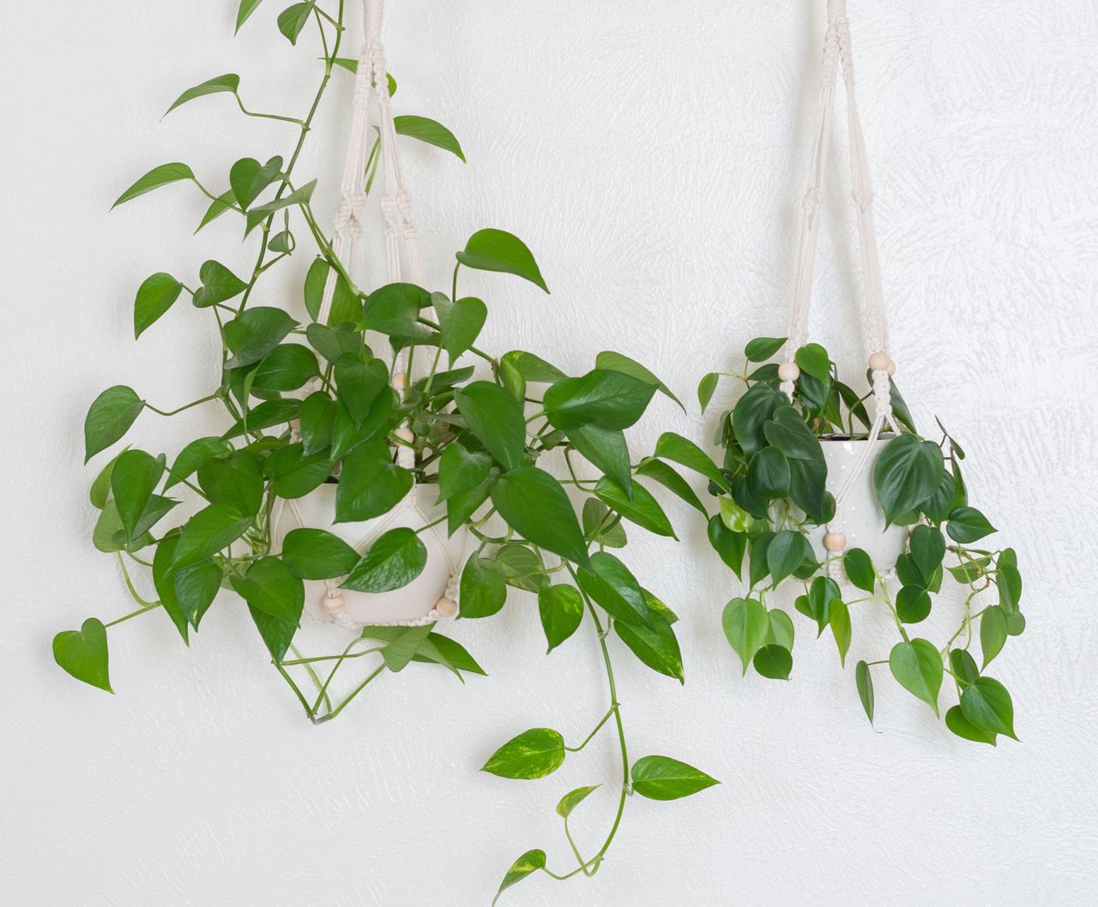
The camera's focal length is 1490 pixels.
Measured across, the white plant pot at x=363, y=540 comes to 6 in.
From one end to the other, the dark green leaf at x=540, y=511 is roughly 4 in.
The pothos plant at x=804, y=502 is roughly 10 in across.
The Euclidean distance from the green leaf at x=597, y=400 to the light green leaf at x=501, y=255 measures 5 in.
